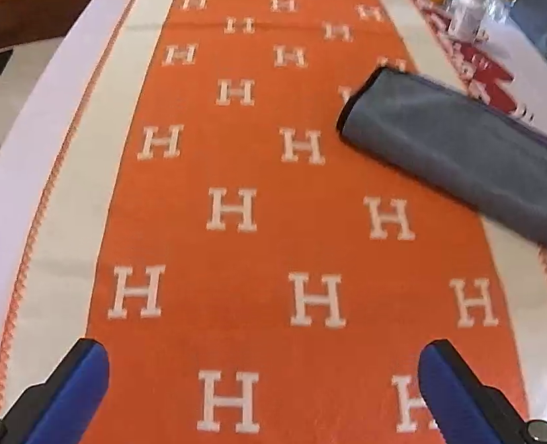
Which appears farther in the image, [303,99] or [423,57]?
[423,57]

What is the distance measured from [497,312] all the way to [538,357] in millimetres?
63

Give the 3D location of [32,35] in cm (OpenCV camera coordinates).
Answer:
(-135.9, -107.7, 184.1)

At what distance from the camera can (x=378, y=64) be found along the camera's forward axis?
1.763 ft

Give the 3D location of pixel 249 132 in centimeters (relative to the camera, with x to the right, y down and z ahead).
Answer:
(-2.6, -9.8, 43.8)

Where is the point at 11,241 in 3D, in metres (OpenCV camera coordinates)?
(-0.258, 0.018, 0.342)

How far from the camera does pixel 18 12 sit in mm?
1705

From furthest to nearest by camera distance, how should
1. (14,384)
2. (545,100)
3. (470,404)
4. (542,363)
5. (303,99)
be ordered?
(545,100) → (303,99) → (542,363) → (14,384) → (470,404)

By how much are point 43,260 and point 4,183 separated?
0.418 ft

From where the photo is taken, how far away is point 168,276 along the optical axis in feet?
1.101

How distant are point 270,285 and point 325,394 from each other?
10.2 centimetres

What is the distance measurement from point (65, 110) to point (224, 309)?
1.088ft

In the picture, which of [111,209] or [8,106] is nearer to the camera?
[111,209]

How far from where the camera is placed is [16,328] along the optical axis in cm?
29.4

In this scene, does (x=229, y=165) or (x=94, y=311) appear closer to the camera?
(x=94, y=311)

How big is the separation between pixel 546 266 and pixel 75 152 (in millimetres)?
531

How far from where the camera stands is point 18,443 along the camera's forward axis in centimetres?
6.1

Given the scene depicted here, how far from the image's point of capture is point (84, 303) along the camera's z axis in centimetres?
31.4

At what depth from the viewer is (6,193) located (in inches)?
14.74

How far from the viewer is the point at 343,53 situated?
54.6 cm

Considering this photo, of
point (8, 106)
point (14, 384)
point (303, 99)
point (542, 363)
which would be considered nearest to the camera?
point (14, 384)

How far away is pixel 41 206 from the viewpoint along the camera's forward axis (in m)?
0.367

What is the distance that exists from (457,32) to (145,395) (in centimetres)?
70.9
